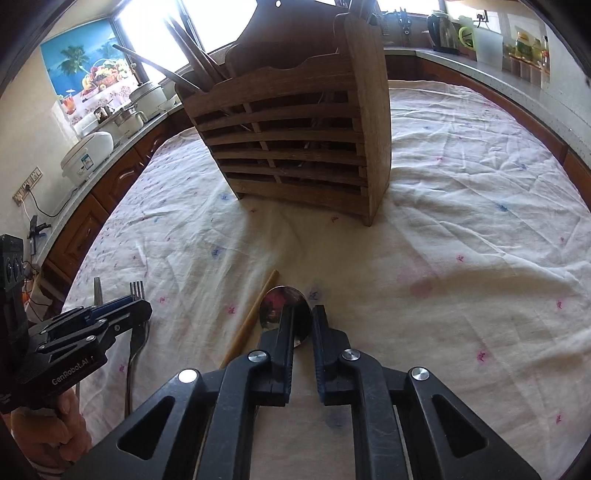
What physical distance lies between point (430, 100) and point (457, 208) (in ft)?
0.92

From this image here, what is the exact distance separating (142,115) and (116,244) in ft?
4.61

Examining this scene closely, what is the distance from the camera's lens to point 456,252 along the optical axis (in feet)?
0.41

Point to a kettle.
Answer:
[443,33]

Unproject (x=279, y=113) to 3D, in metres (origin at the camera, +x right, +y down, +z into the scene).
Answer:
(-0.012, -0.084, 0.118)

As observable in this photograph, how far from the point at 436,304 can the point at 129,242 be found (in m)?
0.34

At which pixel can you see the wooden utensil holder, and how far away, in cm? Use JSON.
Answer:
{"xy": [295, 147], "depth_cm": 14.0}

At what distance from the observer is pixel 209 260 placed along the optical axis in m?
0.18

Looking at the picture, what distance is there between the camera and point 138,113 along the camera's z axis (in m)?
0.98

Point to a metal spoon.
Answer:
[279,305]

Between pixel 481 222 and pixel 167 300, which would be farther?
pixel 167 300

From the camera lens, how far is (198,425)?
5.2 cm

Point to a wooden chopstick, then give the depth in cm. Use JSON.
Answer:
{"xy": [251, 321], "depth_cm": 13.6}

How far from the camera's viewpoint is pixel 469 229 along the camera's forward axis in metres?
0.13

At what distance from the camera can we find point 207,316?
0.484 feet

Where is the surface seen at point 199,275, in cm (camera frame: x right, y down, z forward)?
(-8.3, 1.8, 17.3)

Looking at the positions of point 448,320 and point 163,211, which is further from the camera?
point 163,211

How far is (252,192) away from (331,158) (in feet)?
0.33

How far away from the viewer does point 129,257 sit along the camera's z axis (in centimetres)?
22.4

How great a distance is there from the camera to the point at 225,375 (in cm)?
6.7

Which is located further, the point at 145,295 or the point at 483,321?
the point at 145,295
